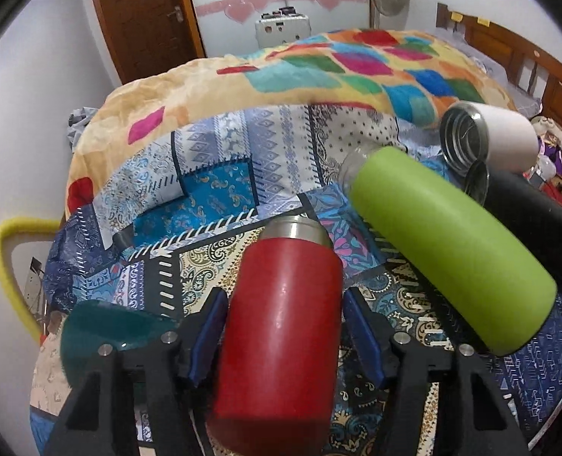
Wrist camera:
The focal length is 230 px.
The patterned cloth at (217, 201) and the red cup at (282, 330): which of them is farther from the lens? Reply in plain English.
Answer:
The patterned cloth.
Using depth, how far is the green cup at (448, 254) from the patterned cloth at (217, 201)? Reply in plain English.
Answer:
Around 31.2 cm, point to point.
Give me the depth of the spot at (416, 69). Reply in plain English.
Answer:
It's 50.8 cm away.
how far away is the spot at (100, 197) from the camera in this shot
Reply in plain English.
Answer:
The depth is 37.3 cm.
